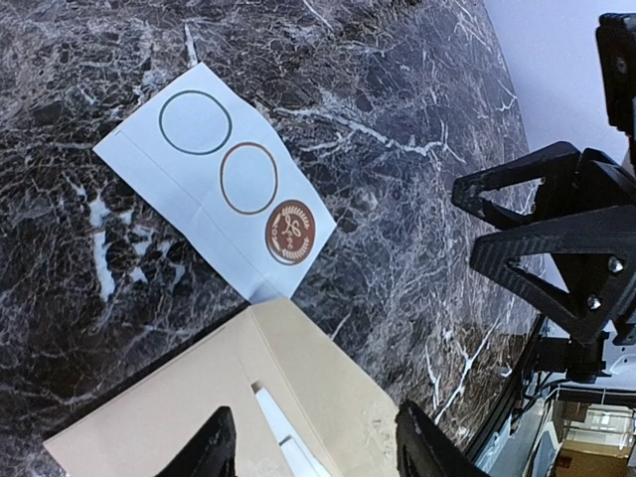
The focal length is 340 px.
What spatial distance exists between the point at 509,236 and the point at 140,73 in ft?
0.549

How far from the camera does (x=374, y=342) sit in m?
0.210

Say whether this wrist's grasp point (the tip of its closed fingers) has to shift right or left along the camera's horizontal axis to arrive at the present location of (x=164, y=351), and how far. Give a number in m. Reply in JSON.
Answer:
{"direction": "left", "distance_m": 0.062}

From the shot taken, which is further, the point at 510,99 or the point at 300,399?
the point at 510,99

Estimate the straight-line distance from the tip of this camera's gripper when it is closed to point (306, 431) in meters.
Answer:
0.092

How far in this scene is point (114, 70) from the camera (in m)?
0.115

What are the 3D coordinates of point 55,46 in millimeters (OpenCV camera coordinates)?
(-104, -79, 96)

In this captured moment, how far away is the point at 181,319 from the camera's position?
0.132 metres

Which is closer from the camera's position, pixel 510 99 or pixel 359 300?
pixel 359 300

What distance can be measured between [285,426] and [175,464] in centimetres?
11.0

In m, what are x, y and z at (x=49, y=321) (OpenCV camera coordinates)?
(-0.095, 0.030, 0.097)

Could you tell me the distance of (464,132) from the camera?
32.5cm

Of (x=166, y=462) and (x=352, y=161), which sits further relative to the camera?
(x=352, y=161)

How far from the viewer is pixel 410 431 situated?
0.258 feet

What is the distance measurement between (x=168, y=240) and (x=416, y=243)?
0.179 metres

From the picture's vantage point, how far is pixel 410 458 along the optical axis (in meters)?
0.078

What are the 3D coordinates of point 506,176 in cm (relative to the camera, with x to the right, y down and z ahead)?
(10.4, -3.4, 15.8)

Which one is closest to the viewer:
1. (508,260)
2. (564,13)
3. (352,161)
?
(508,260)

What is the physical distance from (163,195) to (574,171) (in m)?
0.209

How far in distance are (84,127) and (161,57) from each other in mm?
48

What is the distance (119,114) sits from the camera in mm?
118

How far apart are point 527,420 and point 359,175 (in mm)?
636

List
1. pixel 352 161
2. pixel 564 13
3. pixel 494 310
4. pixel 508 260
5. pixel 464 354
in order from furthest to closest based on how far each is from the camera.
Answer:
pixel 564 13 > pixel 494 310 > pixel 464 354 > pixel 352 161 > pixel 508 260

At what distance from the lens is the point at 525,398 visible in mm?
451

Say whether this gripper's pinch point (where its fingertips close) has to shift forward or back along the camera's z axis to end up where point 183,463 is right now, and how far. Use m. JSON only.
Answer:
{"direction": "back", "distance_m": 0.032}

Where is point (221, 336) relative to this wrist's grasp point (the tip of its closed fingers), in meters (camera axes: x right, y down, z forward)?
(-0.041, -0.012, 0.048)

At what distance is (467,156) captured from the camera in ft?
1.056
